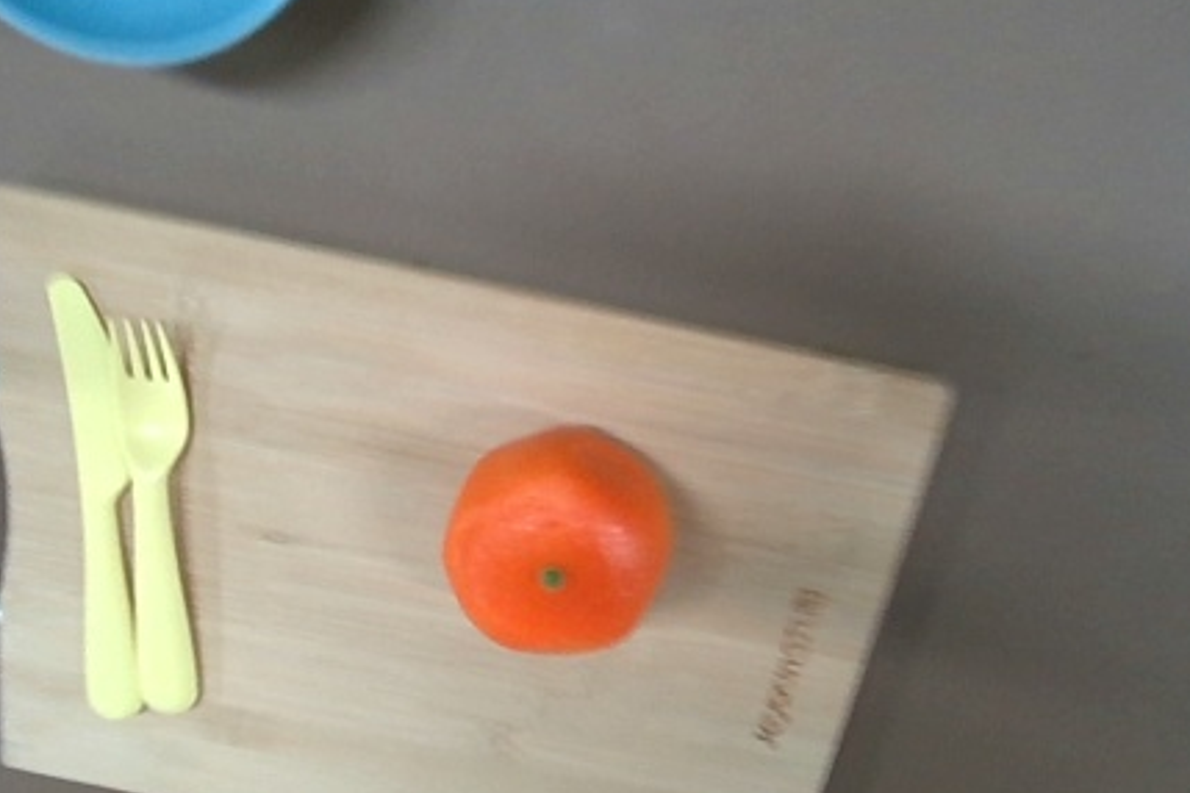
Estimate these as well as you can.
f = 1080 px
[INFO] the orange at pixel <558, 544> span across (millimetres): 73
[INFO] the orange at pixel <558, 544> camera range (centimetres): 33
